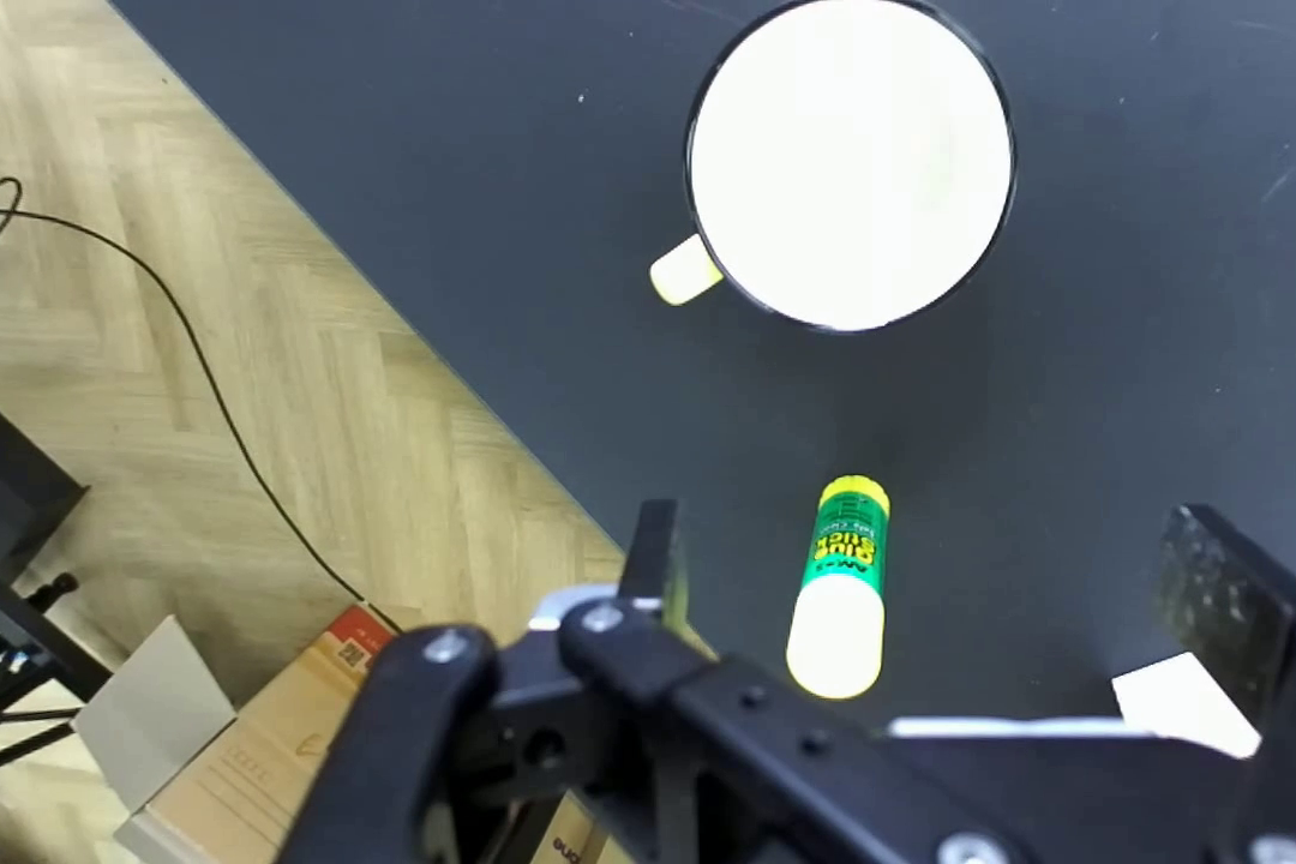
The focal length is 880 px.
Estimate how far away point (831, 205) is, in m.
0.254
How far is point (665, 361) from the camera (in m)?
0.372
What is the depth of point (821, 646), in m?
0.282
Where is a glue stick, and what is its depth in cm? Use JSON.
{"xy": [844, 576], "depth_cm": 30.4}
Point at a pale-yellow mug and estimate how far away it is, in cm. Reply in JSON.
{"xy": [850, 168], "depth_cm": 24.9}
